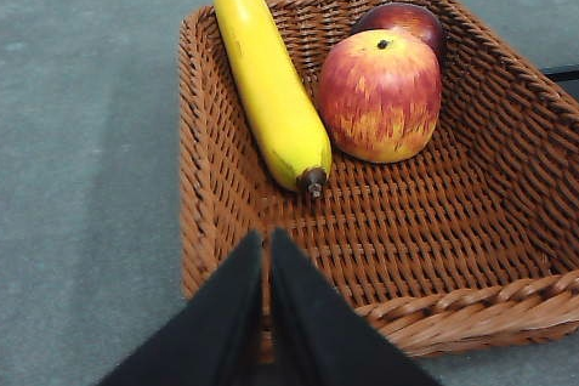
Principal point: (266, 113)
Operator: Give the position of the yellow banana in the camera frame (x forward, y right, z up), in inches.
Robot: [11.3, 0.4, -0.3]
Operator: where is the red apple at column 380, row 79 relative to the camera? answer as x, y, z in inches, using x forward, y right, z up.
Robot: [11.5, 2.4, 0.7]
